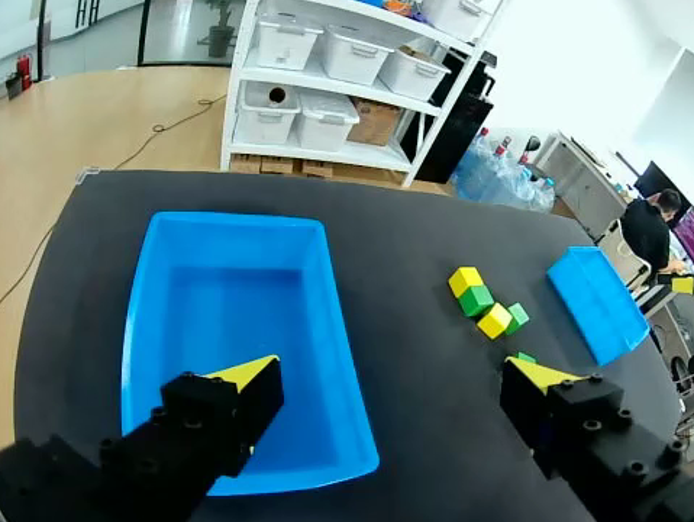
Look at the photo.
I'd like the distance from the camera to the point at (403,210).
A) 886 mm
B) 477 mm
B) 477 mm
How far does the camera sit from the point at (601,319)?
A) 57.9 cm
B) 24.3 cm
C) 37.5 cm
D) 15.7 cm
C) 37.5 cm
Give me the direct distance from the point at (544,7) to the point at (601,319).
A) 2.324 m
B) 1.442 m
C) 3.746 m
A) 2.324 m
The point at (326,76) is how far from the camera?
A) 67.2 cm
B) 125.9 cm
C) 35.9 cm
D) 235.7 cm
B) 125.9 cm
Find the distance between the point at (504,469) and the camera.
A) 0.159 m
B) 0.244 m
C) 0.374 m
B) 0.244 m
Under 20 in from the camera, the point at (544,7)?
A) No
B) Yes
A) No
